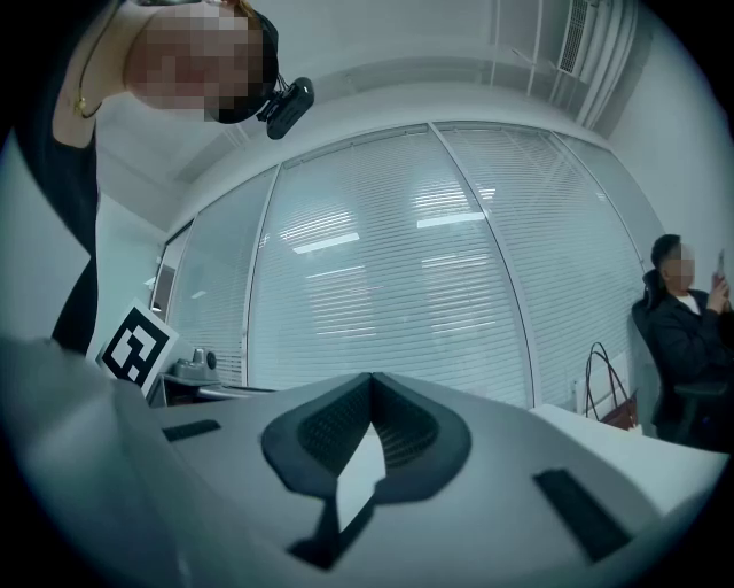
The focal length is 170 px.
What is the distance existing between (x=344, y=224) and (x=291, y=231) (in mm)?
269

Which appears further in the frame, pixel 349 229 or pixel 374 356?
pixel 349 229

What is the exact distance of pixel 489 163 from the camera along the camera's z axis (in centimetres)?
66.8

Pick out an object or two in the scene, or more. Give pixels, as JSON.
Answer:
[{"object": "telephone", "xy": [195, 369]}]

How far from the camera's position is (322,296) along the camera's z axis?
0.632 meters

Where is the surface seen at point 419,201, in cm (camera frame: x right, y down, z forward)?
(20.5, -37.5, 68.0)

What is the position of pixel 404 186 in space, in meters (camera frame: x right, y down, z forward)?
(0.152, -0.471, 0.719)

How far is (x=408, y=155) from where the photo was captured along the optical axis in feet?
2.580

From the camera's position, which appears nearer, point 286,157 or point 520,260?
point 520,260

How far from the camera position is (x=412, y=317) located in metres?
0.556

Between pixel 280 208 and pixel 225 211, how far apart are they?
599mm

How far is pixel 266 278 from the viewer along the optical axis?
28.00 inches

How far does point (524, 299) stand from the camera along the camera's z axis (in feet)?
1.532

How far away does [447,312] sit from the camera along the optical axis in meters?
0.539

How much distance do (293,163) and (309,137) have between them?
32.3 centimetres

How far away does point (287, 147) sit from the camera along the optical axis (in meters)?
1.058

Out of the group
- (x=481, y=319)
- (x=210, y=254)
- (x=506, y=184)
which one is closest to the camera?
(x=481, y=319)

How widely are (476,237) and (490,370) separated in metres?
0.473
